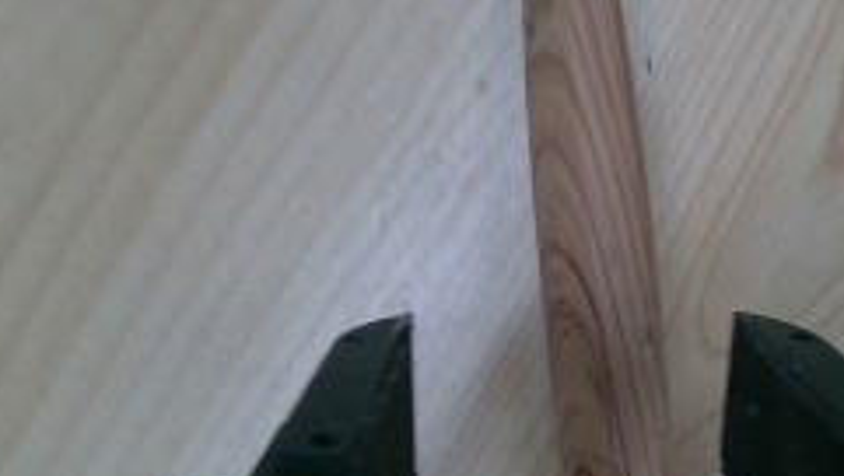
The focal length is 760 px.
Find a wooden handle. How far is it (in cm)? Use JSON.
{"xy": [593, 222], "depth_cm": 13.0}
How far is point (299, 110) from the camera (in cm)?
15.2
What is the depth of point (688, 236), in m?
0.146
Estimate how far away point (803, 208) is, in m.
0.144
